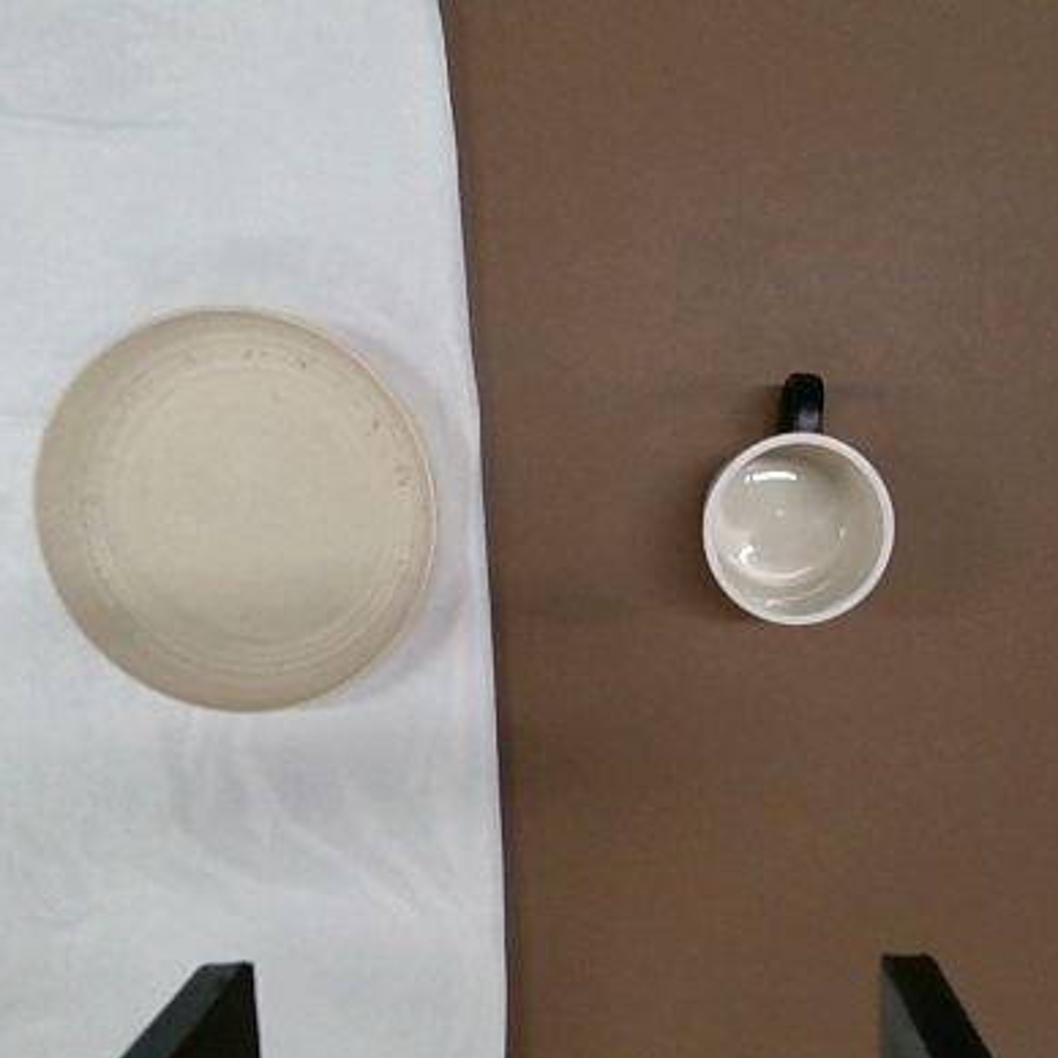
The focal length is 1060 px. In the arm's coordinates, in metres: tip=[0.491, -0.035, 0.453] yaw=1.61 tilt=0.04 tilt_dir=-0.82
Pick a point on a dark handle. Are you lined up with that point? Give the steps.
Dark handle: at (805, 396)
Where the gripper would land: (639, 581)
Offset right in the image ≈ 0.090 m
Offset up in the image ≈ 0.104 m
Image right, in the arm's axes = (cos(yaw), sin(yaw)) = (cos(1.61), sin(1.61)) = (-0.039, 0.999)
Image up, in the arm's axes = (-sin(yaw), cos(yaw)) = (-0.999, -0.039)
Move = offset right × image right + offset up × image up = 0.090 × (-0.039, 0.999) + 0.104 × (-0.999, -0.039) = (-0.107, 0.086) m
Target = tip + move = (0.491, -0.035) + (-0.107, 0.086) = (0.384, 0.051) m
Length of the move = √((-0.107)² + 0.086²) = 0.137 m
Lined up (within 0.02 m)? 0.137 ≥ 0.02, so no
